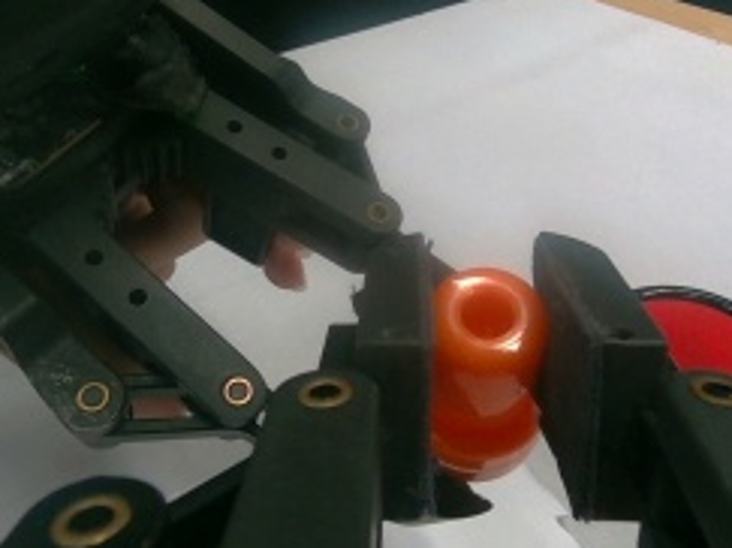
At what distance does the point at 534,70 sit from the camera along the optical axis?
1.385 feet

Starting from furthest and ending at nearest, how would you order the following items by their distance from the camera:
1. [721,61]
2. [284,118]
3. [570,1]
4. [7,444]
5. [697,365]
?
[570,1] > [721,61] > [7,444] > [697,365] > [284,118]

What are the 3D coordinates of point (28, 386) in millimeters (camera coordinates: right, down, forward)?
(-126, 42, 259)

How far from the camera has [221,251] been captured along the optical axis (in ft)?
1.02

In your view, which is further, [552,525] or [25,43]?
[552,525]

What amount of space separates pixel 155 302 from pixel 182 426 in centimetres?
2.2

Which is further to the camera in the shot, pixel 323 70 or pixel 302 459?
pixel 323 70

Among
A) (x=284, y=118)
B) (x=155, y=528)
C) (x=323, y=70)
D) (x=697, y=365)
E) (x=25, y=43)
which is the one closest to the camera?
(x=155, y=528)

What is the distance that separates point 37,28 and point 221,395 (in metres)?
0.06

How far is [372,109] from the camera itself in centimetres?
40.3

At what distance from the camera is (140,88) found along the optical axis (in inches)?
4.69

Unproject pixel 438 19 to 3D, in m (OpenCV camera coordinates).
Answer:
(0.058, -0.203, 0.513)

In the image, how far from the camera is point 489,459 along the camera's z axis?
95 mm

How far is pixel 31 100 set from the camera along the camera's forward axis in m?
0.11

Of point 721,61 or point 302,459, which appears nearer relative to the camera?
point 302,459

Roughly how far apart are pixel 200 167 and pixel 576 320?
8.8cm

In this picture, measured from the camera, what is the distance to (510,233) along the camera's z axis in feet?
0.96

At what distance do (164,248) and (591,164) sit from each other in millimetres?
230

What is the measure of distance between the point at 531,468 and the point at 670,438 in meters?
0.14

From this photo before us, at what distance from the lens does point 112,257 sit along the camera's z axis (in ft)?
0.38

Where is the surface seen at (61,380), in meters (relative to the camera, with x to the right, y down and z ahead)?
(-0.048, 0.017, 0.109)

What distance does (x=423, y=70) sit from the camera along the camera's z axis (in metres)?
0.44
